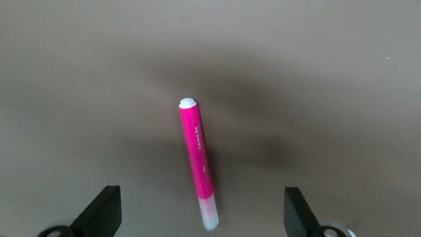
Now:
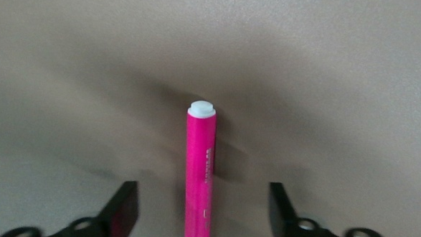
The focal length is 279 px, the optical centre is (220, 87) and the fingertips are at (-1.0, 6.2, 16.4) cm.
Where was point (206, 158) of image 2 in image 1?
[196, 132]
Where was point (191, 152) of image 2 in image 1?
[186, 129]
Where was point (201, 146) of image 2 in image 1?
[191, 125]
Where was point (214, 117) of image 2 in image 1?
[196, 107]
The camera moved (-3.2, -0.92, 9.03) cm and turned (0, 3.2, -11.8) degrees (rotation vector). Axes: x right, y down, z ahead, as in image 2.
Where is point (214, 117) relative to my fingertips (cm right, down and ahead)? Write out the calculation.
Same point in image 1: (196, 107)
Lens distortion: small
With the camera's turn undone = (196, 107) rotated by (0, -3.2, 11.8) degrees = (177, 100)
Disparity in x = 177 − 214 = -37 px
Pixels from centre = 177 − 220 = -43 px
Depth = (focal length × move right − pixels from centre × move ahead) ÷ disparity = (279 × (-3.2) − (-43) × 9.03) ÷ (-37) = (-892.8 − (-388.29)) ÷ (-37) = -504.51 ÷ (-37) = 13.6 cm
Right of the camera = (x − centre x) × depth ÷ focal length = (214 − 220) × 13.6 ÷ 279 = -0.3 cm
Down from the camera = (y − centre y) × depth ÷ focal length = (117 − 87) × 13.6 ÷ 279 = 1.5 cm
Offset = (right, down, depth) − fingertips = (-0.3, 1.5, 13.6) − (-1.0, 6.2, 16.4) = (0.7, -4.7, -2.8) cm
If I closed now, would that point be between the fingertips? no
